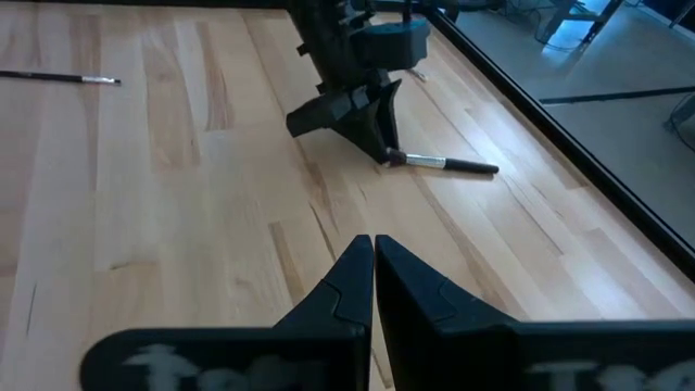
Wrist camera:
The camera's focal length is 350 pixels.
Measured in 3D, the distance from the point at (33, 286) to the brush at (445, 163) is 0.381 meters.
Along the camera's viewing axis, the point at (238, 188) is 0.331 meters out.
The brush at (445, 163) is at a depth of 0.405 meters.
Taking depth into account, the point at (187, 281) and the point at (25, 168) are 0.179 meters apart.
The picture puts the point at (579, 304) at a depth of 0.323 meters.
Comparing the point at (567, 153) with the point at (90, 337), the nearer to the camera is the point at (90, 337).
The point at (25, 168) lies at roughly 0.298 meters from the camera.
